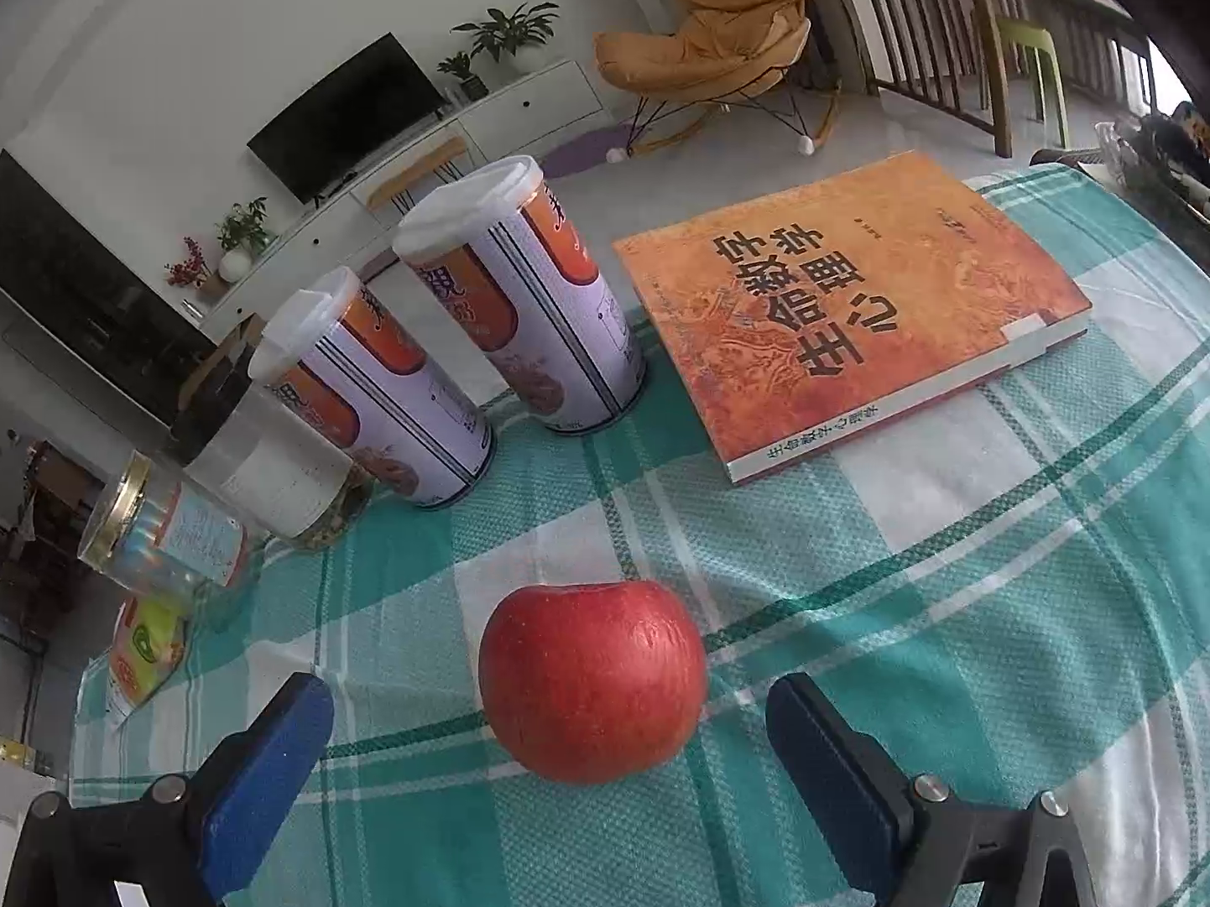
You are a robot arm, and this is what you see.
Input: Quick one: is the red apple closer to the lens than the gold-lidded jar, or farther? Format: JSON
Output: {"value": "closer"}
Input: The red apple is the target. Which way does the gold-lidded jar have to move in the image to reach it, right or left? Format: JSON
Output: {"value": "right"}
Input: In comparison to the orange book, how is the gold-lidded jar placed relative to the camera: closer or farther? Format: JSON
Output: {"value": "farther"}
